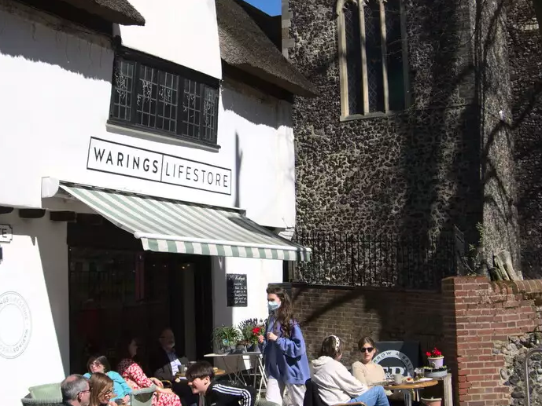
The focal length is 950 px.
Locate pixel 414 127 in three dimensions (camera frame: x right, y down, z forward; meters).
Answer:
(3.68, -1.94, 24.45)

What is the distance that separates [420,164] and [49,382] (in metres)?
15.1

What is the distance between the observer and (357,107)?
83.8 feet

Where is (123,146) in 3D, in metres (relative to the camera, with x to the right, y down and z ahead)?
(-1.92, -0.74, 12.33)

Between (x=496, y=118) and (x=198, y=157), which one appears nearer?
(x=198, y=157)

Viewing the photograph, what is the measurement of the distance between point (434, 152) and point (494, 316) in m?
11.9

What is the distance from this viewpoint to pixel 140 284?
1369cm

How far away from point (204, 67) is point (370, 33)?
1213 cm

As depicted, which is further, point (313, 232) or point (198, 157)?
point (313, 232)

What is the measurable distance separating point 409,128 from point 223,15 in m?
9.17

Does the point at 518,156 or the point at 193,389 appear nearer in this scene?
the point at 193,389

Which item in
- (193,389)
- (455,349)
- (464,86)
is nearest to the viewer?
(193,389)

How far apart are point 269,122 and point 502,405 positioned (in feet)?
21.5

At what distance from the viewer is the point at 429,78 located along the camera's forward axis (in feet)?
79.7

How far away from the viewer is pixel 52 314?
1102cm

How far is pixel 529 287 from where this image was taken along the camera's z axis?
1308 centimetres

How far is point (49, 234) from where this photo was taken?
36.5 feet

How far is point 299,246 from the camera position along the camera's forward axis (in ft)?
48.0

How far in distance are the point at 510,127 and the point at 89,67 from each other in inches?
615

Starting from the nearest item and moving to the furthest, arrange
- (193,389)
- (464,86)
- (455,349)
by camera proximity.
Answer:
(193,389), (455,349), (464,86)

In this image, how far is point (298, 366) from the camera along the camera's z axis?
10.1 m

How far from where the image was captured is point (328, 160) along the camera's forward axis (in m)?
25.6

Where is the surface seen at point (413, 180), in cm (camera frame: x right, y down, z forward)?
(361, -58, 2430)
